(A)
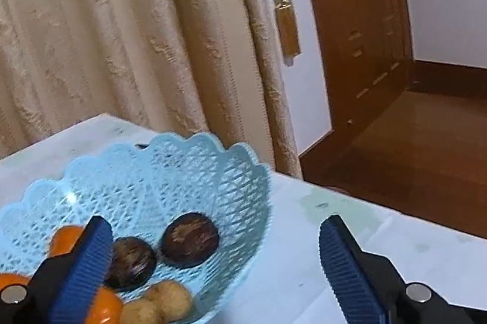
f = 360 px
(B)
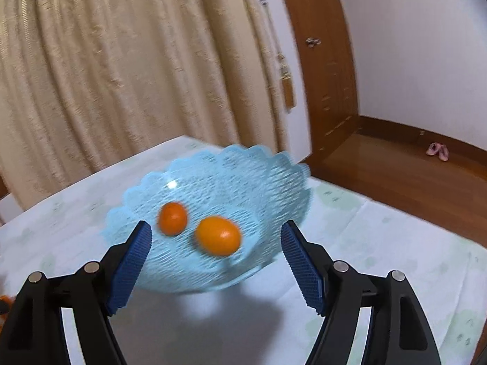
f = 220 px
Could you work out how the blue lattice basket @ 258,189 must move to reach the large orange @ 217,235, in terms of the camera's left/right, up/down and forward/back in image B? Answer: left 5.1 cm, down 3.6 cm and back 6.6 cm
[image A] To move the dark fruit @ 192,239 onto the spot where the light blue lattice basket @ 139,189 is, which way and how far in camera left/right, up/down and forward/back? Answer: left 4.8 cm, up 2.0 cm and forward 7.5 cm
